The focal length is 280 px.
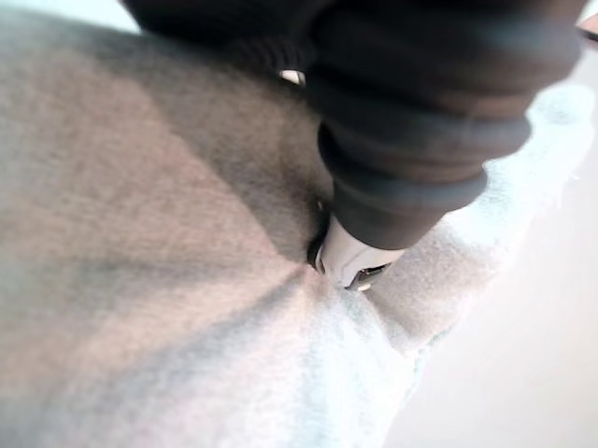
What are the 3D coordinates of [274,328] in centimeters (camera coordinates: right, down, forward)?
(-0.9, 2.8, 8.3)

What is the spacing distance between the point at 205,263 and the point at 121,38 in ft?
0.18

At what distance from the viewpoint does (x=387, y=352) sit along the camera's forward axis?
113 millimetres

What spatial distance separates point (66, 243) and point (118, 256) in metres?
0.01

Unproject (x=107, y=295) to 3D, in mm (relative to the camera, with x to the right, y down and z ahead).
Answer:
(-45, 14, 65)

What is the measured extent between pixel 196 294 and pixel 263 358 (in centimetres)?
2.6

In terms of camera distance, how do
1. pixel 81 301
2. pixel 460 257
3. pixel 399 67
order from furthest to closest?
pixel 460 257, pixel 81 301, pixel 399 67

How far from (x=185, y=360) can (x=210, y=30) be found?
7.5 centimetres

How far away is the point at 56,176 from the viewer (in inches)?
2.42

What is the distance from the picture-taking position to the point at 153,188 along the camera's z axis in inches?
2.72

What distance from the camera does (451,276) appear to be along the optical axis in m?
0.09

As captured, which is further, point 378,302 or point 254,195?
point 378,302

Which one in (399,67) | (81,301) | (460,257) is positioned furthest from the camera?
(460,257)

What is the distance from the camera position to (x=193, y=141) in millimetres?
71

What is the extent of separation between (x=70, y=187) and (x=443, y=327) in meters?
0.13

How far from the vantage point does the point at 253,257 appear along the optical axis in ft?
0.27

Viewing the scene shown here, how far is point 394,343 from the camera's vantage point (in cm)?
11.6

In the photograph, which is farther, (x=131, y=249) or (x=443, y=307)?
(x=443, y=307)

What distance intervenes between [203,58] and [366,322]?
99 millimetres

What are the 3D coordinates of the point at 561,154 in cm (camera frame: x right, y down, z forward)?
(9.8, -3.0, 10.8)

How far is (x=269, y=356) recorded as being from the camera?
0.08 metres

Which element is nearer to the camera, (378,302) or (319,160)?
(319,160)

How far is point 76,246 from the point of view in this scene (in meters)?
0.06
